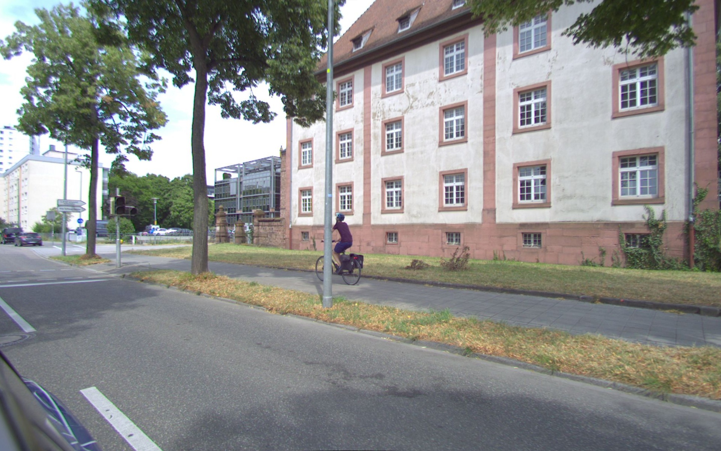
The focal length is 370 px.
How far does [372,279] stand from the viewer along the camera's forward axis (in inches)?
414

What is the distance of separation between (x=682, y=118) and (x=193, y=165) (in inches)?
652

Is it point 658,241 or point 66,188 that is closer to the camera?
point 658,241

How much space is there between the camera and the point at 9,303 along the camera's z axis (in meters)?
7.46

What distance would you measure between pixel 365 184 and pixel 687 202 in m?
14.6

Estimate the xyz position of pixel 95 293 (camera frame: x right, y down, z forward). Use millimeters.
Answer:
(-6252, 1624, 9030)

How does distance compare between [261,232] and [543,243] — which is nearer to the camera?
[543,243]

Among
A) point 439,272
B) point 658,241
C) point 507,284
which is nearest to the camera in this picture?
point 507,284

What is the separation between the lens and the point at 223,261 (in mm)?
16717

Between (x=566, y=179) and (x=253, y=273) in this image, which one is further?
(x=566, y=179)

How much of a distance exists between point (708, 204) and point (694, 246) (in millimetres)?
1451

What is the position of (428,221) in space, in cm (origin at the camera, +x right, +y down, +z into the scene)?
(391, -15, 1983)

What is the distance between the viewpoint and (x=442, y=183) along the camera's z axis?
19.4 m

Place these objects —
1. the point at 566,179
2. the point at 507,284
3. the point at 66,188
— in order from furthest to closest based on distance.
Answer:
the point at 66,188
the point at 566,179
the point at 507,284

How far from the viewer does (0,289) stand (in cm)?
927

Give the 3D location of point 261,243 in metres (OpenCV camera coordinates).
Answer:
(-7.28, 1.48, 29.37)

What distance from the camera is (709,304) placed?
243 inches

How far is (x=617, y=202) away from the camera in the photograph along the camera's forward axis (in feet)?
47.2

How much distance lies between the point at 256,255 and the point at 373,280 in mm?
10009

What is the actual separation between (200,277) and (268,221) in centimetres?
1853

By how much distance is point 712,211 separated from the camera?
12.6 m

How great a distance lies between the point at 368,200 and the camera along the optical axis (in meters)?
22.5

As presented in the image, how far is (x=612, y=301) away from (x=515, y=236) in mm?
10088
